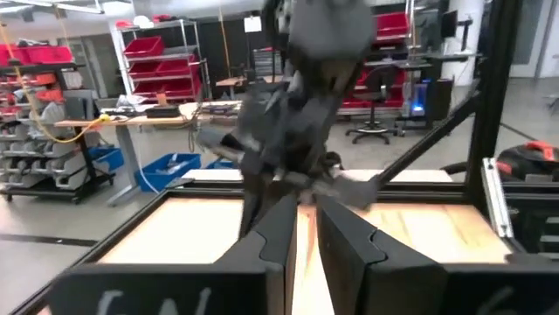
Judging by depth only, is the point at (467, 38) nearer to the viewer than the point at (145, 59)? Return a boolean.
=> True
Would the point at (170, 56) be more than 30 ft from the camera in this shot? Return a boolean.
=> False
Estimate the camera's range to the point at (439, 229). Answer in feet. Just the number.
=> 1.7
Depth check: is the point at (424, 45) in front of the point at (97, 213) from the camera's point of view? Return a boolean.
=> False
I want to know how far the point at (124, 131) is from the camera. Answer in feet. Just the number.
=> 8.7
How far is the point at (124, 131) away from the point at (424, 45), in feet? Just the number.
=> 12.3
